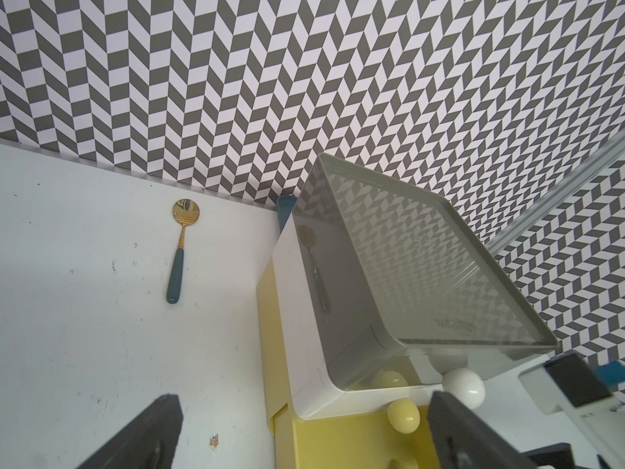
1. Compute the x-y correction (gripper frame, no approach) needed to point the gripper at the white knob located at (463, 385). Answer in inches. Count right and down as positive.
[5.1, 3.5]
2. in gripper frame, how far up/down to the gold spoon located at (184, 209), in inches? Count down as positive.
2.0
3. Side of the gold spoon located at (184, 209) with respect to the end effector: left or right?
left
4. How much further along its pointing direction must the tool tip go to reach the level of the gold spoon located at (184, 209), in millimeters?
349
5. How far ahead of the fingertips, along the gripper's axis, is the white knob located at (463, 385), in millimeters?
74
